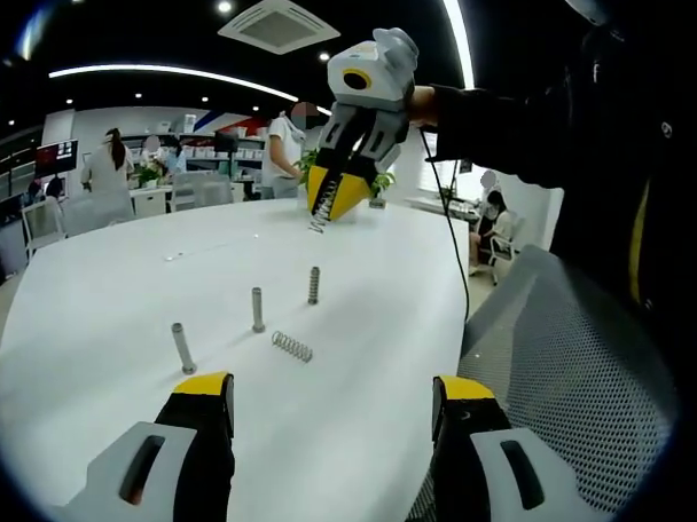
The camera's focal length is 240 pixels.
Q1. Distance, the spot at pixel (213,160) to the spot at pixel (255,443)? In cm, please.
A1. About 562.6 cm.

Q2. Please report the distance between the lens and the spot at pixel (255,443). In cm, please.
A2. About 14.3 cm.

Q3. Tell me the distance from the camera to the spot at pixel (326,213). In cm, please.
A3. About 22.6 cm.

Q4. Between the spot at pixel (213,160) and the spot at pixel (471,244), which is further from where the shot was taken?
A4. The spot at pixel (213,160).

